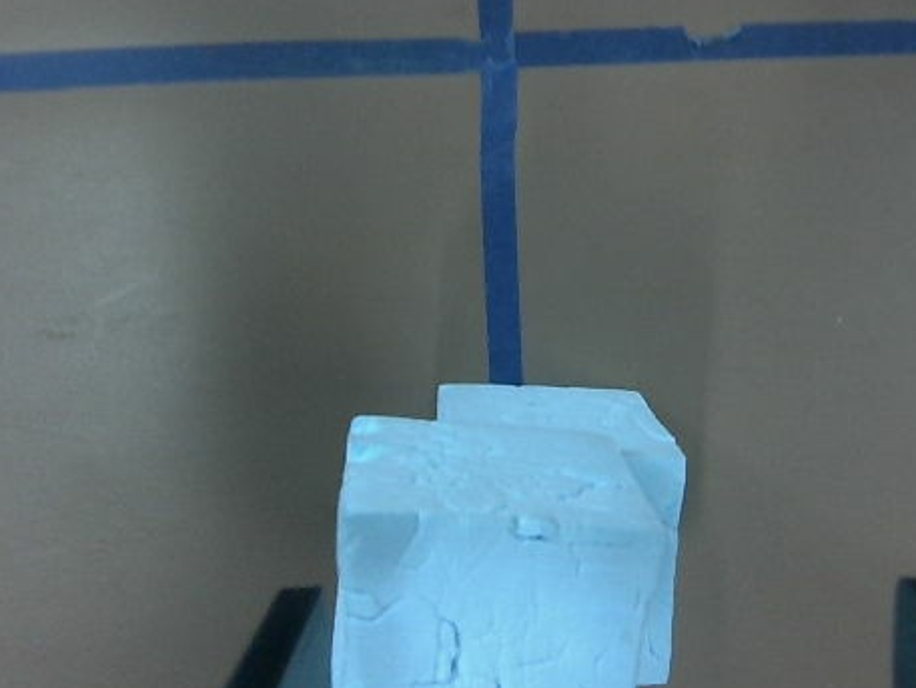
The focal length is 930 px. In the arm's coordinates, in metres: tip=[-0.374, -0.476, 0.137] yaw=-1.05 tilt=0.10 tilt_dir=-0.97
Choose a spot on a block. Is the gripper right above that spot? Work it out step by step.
Block: at (498, 548)
Spot straight below the gripper: (574, 524)
Error right in the image ≈ -0.016 m
Error up in the image ≈ -0.004 m
Image right, in the arm's axes = (cos(yaw), sin(yaw)) = (cos(-1.05), sin(-1.05)) = (0.498, -0.867)
Image up, in the arm's axes = (-sin(yaw), cos(yaw)) = (0.867, 0.498)
Move = error right * image right + error up * image up = -0.016 * (0.498, -0.867) + (-0.004) * (0.867, 0.498) = (-0.011, 0.012) m
New position = tip + move = (-0.374, -0.476) + (-0.011, 0.012) = (-0.385, -0.464) m
Distance to move = sqrt((-0.011)^2 + 0.012^2) = 0.016 m
Lined up (within 0.02 m)? 0.016 < 0.02, so yes
